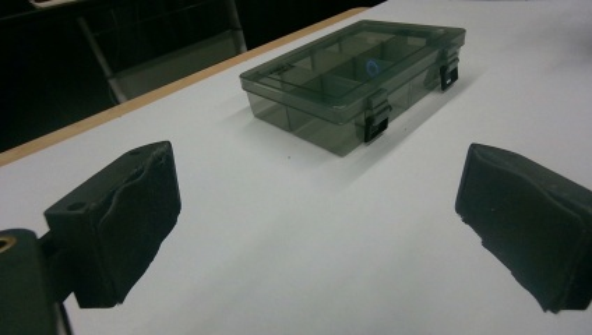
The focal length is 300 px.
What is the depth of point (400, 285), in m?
0.16
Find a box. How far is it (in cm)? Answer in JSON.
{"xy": [356, 59], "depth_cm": 30.4}
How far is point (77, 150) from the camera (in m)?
0.32
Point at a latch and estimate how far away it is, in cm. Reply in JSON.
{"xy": [379, 108], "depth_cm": 24.0}
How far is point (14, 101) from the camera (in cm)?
126.7
